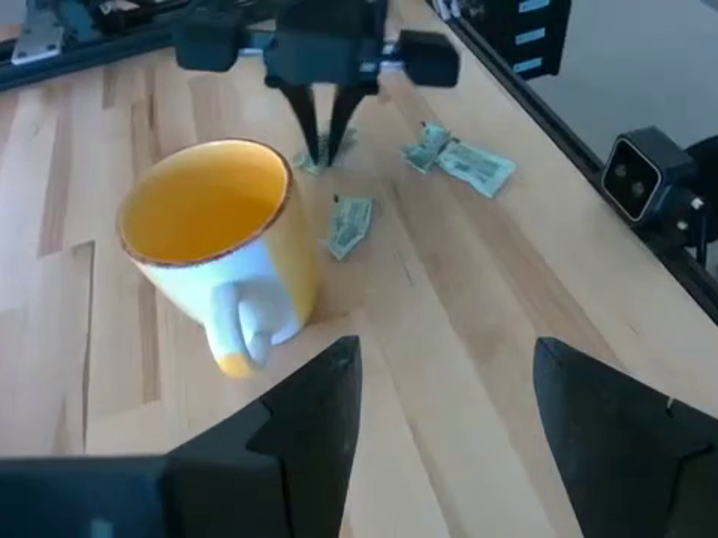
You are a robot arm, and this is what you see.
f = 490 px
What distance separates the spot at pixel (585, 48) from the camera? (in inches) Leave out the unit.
76.8
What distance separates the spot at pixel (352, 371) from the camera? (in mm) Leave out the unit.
90
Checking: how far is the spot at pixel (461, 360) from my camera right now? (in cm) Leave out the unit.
27.6
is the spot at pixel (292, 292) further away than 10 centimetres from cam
yes
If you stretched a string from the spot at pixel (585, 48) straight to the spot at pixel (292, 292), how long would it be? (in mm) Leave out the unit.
2174
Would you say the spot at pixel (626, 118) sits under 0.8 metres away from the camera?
no
